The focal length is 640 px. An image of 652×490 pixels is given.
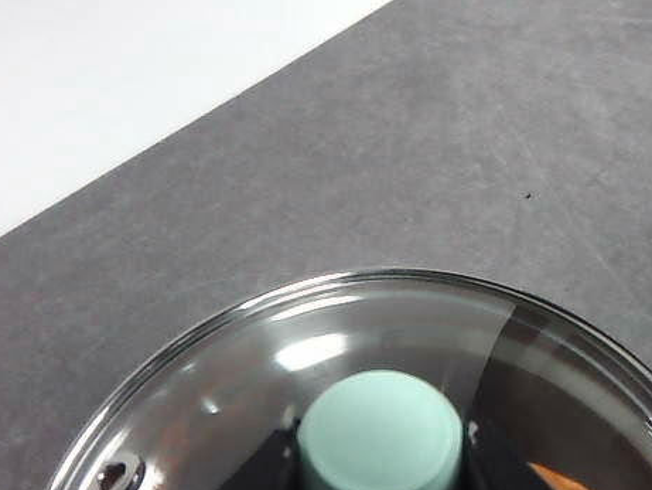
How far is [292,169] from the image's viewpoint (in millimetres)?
496

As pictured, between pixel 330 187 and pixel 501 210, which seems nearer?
pixel 501 210

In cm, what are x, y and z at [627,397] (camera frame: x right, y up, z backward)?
(7.9, -4.0, -16.2)

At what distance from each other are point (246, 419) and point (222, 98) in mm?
441

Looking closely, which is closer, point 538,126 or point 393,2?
point 538,126

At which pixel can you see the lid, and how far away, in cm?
(202,409), 18.2 cm

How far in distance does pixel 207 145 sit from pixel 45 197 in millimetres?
125

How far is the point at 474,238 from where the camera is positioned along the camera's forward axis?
0.41 metres

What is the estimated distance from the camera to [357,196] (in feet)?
1.51

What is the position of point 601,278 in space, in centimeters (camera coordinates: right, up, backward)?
(16.4, -2.0, -37.2)

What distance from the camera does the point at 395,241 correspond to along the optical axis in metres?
0.42

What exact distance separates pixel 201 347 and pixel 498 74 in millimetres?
451

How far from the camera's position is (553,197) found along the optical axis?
430mm

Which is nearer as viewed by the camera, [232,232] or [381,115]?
[232,232]

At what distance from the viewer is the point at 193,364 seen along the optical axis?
18.7 cm

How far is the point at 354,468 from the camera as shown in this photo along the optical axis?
0.10 meters

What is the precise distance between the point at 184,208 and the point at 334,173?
0.366 ft

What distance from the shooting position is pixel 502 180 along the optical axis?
452 mm
